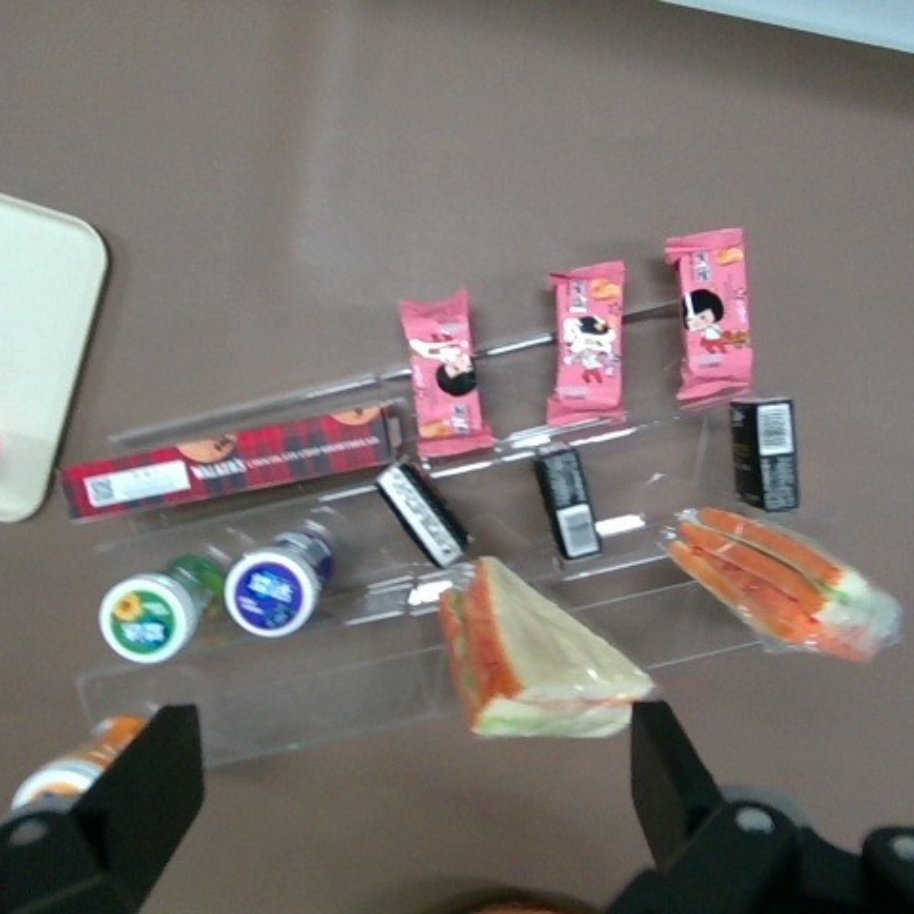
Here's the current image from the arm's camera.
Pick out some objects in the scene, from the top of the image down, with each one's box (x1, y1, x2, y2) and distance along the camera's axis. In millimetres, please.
- pink snack packet: [665, 228, 752, 407], 540 mm
- pink snack packet: [546, 261, 625, 427], 543 mm
- pink snack packet: [400, 289, 493, 457], 552 mm
- clear acrylic display stand: [78, 305, 756, 765], 631 mm
- small black box: [729, 398, 800, 512], 473 mm
- red plaid biscuit box: [59, 406, 398, 520], 513 mm
- small black box: [535, 446, 602, 560], 475 mm
- small black box: [375, 461, 470, 567], 480 mm
- wrapped orange sushi: [670, 508, 901, 661], 389 mm
- white cap bottle: [225, 531, 333, 638], 459 mm
- white cap bottle: [99, 554, 223, 665], 462 mm

